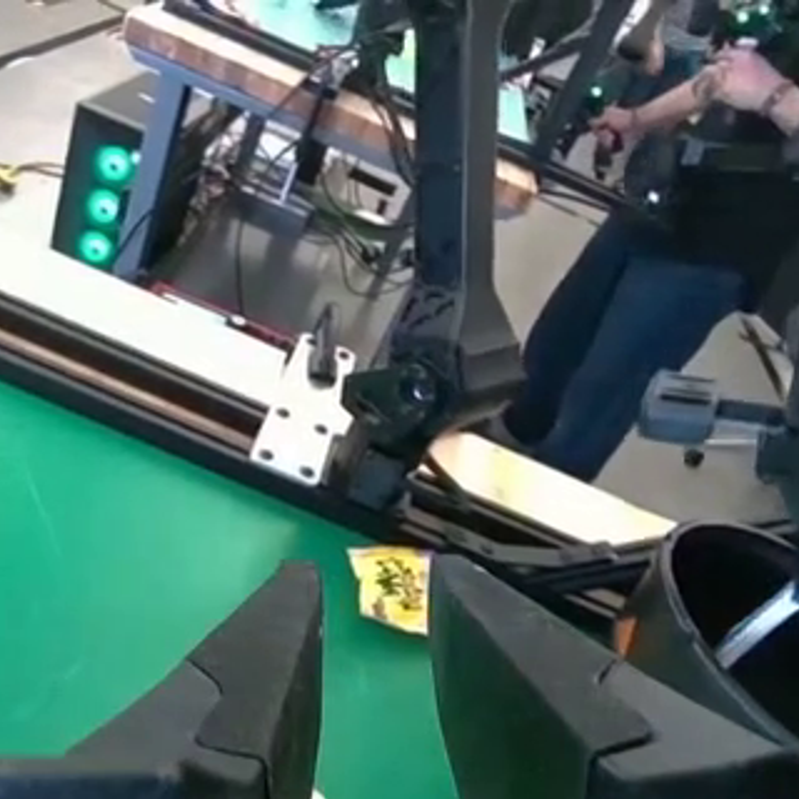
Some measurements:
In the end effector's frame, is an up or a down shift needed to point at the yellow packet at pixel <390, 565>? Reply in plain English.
It's down in the gripper's frame.

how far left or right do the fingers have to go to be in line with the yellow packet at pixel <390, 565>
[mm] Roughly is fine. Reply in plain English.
About 41mm to the right, I think.

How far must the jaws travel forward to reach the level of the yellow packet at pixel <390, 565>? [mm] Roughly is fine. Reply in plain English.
About 373mm, forward only.

